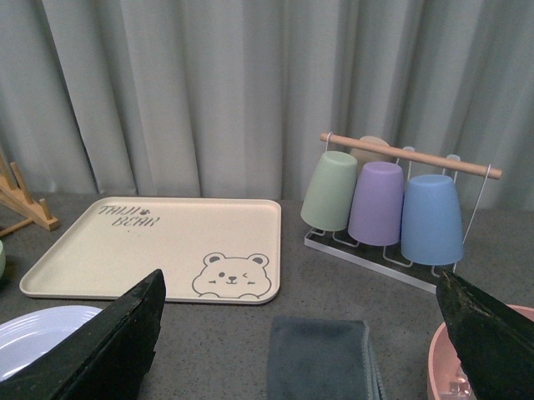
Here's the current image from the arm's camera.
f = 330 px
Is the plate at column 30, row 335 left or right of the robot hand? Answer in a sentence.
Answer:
To grasp the plate at column 30, row 335, the jaws have to slide left.
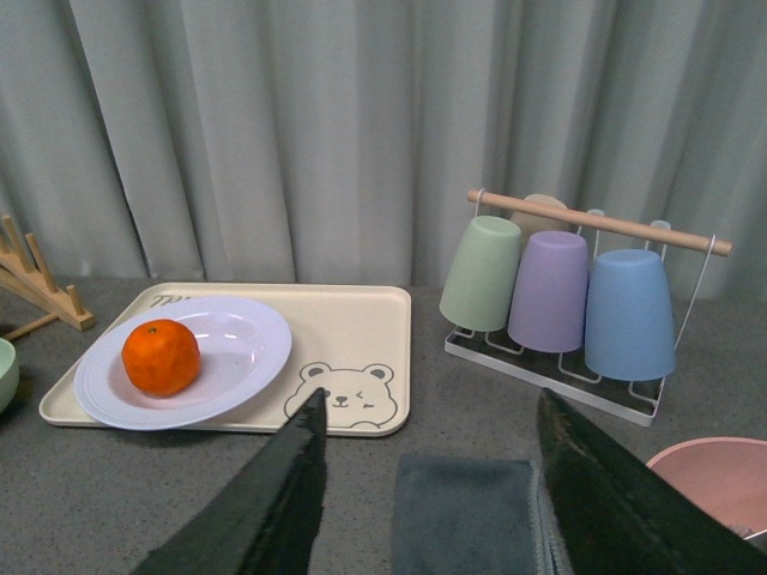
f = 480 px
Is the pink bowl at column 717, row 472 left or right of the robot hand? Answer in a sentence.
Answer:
To grasp the pink bowl at column 717, row 472, the jaws have to slide right.
